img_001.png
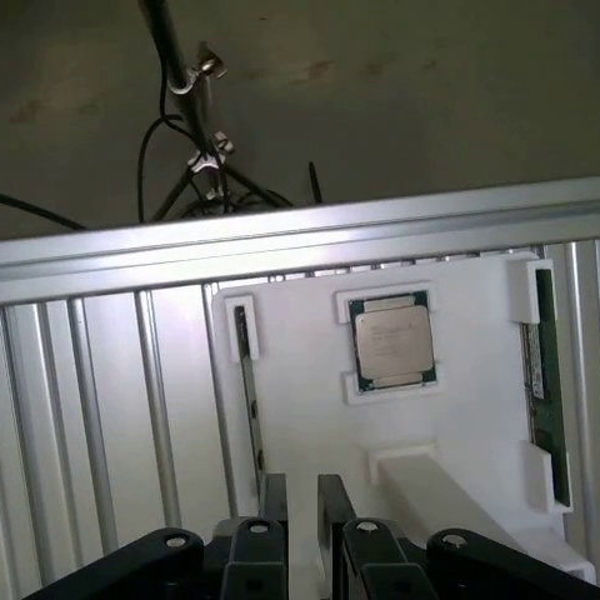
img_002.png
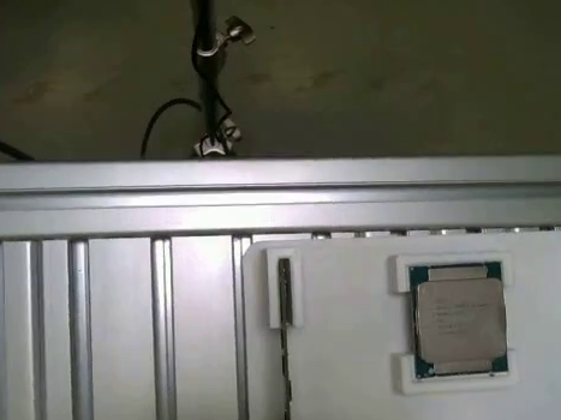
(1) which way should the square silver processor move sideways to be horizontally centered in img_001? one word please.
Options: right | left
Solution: left
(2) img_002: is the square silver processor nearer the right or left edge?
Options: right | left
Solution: right
